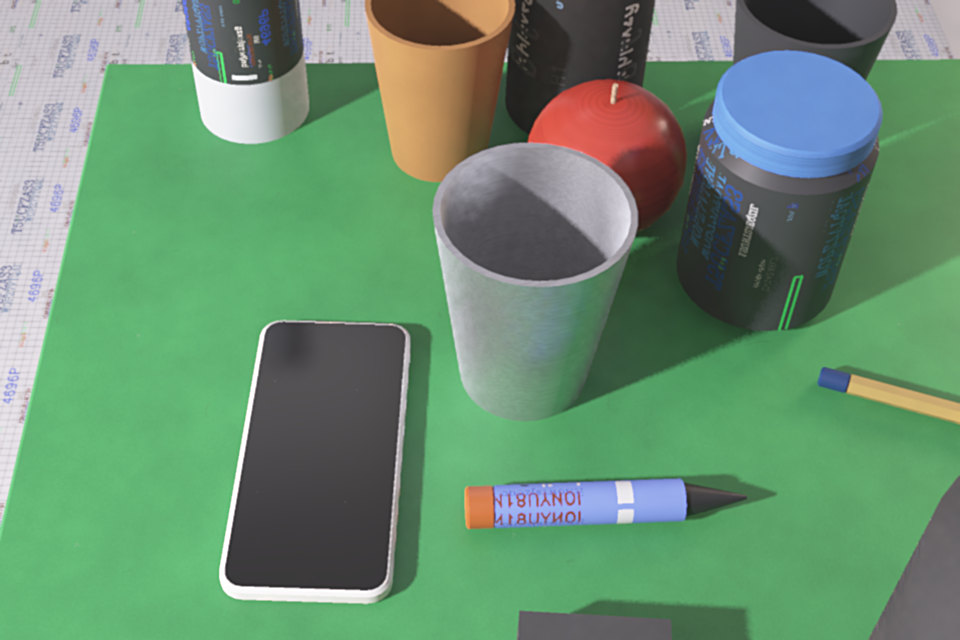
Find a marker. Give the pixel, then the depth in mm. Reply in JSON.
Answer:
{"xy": [590, 503], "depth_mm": 554}

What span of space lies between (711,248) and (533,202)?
0.09 meters

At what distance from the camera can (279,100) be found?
706 mm

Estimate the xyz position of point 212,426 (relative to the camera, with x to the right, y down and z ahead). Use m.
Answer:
(-0.120, 0.048, 0.596)

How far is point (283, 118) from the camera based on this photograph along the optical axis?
2.350 ft

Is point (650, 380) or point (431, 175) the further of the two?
point (431, 175)

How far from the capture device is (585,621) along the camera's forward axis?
20.15 inches

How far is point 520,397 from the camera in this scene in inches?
23.03

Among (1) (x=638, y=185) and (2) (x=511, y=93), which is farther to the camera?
(2) (x=511, y=93)

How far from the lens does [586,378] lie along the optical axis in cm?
61.9

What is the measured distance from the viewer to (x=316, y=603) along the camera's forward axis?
21.23 inches

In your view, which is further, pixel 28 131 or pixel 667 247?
pixel 28 131

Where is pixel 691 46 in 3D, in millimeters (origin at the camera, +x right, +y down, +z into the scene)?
(343, -444, 2150)

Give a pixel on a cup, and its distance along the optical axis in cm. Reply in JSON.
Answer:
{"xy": [438, 80], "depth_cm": 64.2}

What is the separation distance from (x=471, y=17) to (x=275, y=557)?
30.3 centimetres

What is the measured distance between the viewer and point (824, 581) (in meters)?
0.55

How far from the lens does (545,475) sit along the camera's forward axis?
0.58 meters

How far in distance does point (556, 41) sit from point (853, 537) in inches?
11.24

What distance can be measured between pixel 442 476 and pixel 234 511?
0.09m
